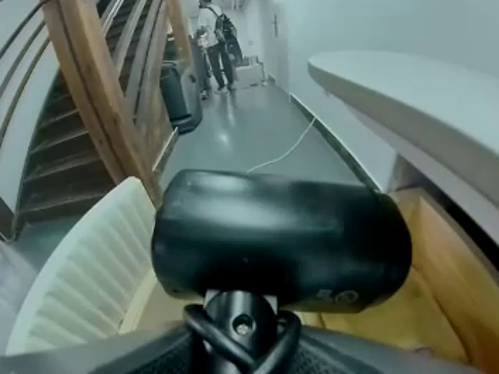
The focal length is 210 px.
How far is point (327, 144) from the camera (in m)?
1.513
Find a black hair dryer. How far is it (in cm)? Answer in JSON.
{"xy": [282, 237], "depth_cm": 8.7}
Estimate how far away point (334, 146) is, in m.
1.445
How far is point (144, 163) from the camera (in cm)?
97.9
